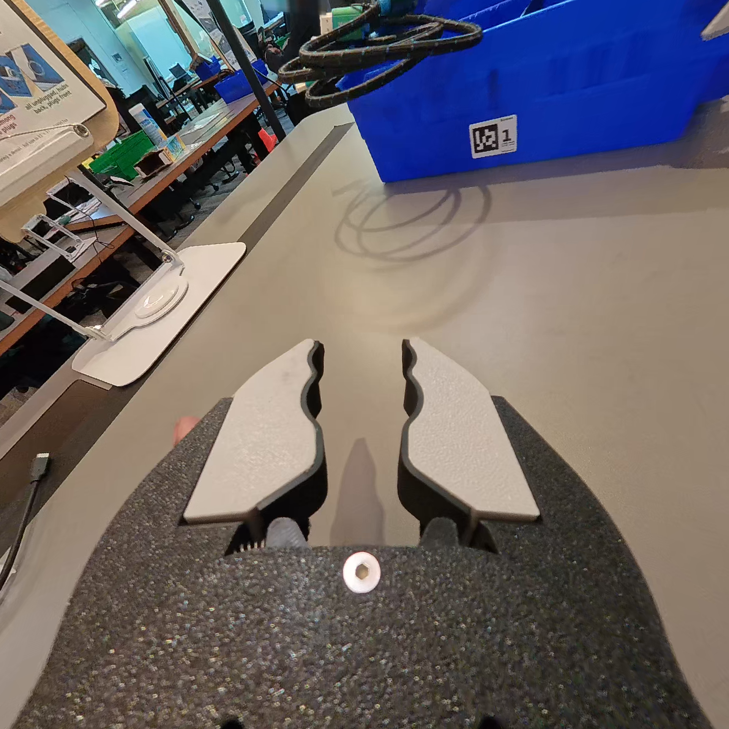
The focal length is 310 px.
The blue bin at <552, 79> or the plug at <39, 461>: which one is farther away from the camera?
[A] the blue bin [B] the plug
[B]
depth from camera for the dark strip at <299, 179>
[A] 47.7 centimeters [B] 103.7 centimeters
[A]
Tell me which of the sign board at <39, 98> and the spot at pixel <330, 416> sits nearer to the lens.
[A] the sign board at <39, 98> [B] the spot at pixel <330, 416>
[B]
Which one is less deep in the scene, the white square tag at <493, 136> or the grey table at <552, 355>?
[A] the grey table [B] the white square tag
[A]
